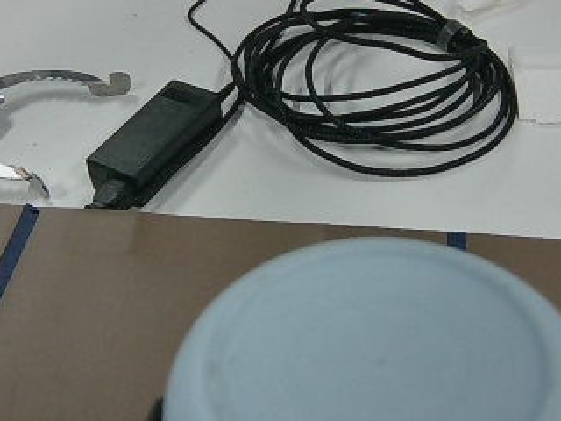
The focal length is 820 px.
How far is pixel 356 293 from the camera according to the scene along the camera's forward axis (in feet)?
0.403

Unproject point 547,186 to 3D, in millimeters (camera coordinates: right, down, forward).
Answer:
(190, -17, 574)

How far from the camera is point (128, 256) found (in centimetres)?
44.4

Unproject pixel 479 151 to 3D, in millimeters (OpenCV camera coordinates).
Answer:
(147, -43, 599)

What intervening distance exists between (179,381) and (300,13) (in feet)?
2.073

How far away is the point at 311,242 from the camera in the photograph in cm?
44.3

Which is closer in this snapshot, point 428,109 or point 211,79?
point 428,109

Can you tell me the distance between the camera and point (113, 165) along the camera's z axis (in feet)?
1.864

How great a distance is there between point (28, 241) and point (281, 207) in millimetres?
182

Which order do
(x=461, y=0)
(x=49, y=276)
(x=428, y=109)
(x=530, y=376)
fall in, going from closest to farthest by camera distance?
1. (x=530, y=376)
2. (x=49, y=276)
3. (x=428, y=109)
4. (x=461, y=0)

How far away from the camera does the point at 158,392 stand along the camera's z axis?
0.386 m

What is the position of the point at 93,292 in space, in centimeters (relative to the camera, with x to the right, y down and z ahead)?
(-9.6, 4.2, 42.9)

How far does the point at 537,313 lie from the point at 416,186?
1.537 feet

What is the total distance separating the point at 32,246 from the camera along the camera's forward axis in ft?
1.484

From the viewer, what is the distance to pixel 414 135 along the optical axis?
1.991 ft

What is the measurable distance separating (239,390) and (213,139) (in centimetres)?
52.1

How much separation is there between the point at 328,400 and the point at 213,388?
16 mm

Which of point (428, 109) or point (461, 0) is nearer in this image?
point (428, 109)

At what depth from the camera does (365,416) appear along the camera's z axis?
0.107 m

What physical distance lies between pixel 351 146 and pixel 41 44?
1.023 feet

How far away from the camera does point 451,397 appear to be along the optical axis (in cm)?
10.8

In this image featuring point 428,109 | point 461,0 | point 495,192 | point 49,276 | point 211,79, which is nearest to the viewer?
point 49,276

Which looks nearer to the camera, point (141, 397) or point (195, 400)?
point (195, 400)
